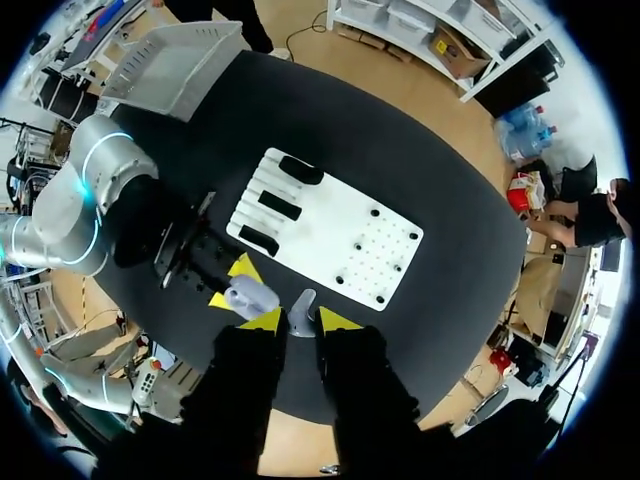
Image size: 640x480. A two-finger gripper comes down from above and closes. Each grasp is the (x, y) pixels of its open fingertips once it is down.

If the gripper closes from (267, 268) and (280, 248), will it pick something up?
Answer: No

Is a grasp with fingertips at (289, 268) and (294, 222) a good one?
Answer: No

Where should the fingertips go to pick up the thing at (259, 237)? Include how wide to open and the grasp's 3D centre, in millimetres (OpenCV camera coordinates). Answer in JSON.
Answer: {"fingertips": [[256, 250], [268, 227]], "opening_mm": 41, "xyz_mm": [-69, 9, 318]}

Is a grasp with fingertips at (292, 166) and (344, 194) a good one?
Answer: No

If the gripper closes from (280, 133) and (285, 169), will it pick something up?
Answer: No

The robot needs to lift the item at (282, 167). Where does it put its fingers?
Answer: [[293, 186], [308, 160]]

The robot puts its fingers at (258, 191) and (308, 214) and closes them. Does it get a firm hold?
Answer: Yes

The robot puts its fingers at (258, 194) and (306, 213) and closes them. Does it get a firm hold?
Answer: Yes

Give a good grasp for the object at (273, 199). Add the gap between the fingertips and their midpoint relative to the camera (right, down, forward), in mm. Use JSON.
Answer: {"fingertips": [[274, 218], [287, 194]], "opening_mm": 41, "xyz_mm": [-40, -41, 315]}

